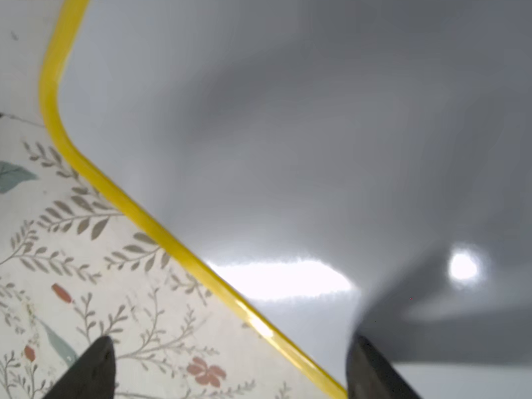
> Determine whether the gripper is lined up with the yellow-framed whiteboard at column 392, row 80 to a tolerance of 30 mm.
no
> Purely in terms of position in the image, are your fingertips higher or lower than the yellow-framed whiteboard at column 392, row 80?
The fingertips are lower in the image.
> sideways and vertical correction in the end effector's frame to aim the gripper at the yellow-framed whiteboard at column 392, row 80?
Shift 34 mm right and 71 mm up.
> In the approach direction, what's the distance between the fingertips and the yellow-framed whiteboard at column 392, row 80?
Looks like 11 mm.
